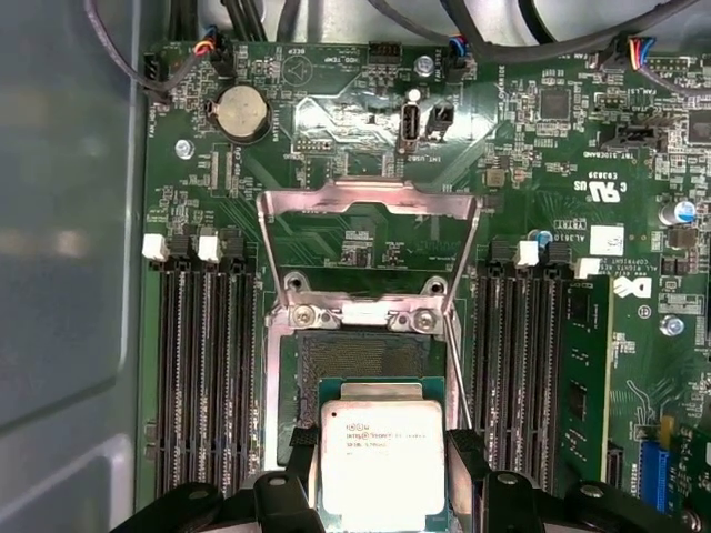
<question>Depth check: which is nearer the camera, the cpu located at 383,439 or point 539,325?</question>
<answer>the cpu located at 383,439</answer>
<question>What's the camera's distance to point 414,117?</question>
<answer>163 millimetres</answer>
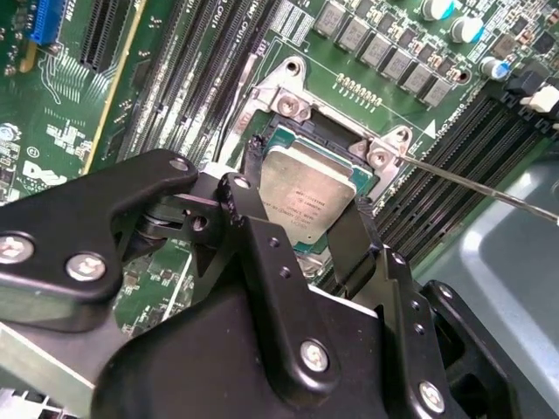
<question>Depth check: which is nearer the camera, point 488,211 or the cpu located at 306,194?</question>
<answer>the cpu located at 306,194</answer>
<question>What's the camera's distance to point 105,260?</question>
<answer>64 millimetres</answer>
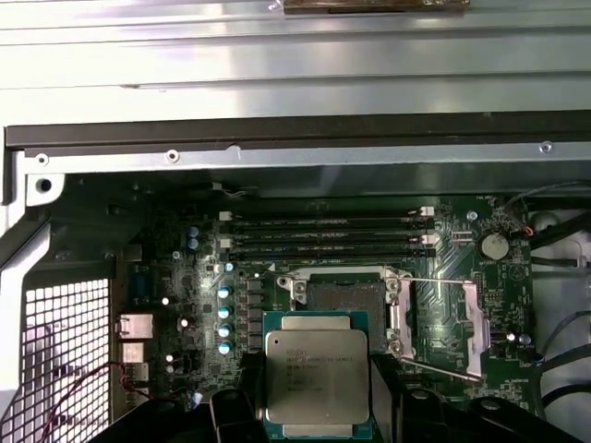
<question>Depth check: which is nearer the camera, the cpu located at 316,374 or point 345,221?</question>
<answer>the cpu located at 316,374</answer>
<question>What's the camera's distance to point 504,339?</question>
<answer>267 millimetres</answer>
